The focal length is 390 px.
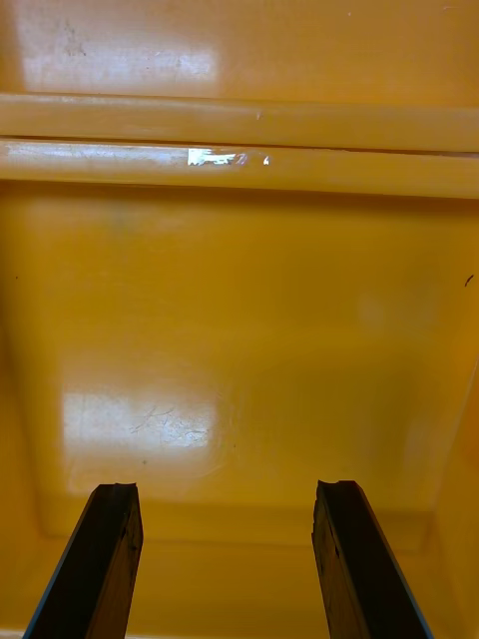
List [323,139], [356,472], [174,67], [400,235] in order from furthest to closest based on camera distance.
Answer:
[356,472]
[400,235]
[174,67]
[323,139]

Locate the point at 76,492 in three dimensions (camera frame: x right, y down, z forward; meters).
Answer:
(-0.115, 0.137, 0.291)

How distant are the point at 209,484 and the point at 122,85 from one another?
260 millimetres

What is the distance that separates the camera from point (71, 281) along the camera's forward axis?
23.5 centimetres

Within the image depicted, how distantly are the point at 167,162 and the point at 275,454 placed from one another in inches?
8.23

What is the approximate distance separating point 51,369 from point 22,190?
11.3cm

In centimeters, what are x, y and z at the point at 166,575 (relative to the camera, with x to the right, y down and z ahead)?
(-4.7, 19.4, 28.3)

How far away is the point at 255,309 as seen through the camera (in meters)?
0.238

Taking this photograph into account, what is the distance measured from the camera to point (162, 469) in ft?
0.924

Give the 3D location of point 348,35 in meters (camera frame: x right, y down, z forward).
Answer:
(0.058, -0.134, 0.189)

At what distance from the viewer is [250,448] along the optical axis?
274 mm

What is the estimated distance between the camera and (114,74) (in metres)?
0.198

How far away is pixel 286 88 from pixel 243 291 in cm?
11.0

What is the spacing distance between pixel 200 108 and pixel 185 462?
0.750ft

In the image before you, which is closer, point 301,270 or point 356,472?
point 301,270

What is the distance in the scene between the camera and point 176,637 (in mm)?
252

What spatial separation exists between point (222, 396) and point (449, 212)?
0.175 metres

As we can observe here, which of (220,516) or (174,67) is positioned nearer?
(174,67)

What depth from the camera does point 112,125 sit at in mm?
146

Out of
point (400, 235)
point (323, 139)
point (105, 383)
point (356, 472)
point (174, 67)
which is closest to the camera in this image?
point (323, 139)

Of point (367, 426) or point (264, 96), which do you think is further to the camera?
point (367, 426)

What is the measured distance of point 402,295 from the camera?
0.233 meters

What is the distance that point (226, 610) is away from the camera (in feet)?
0.870
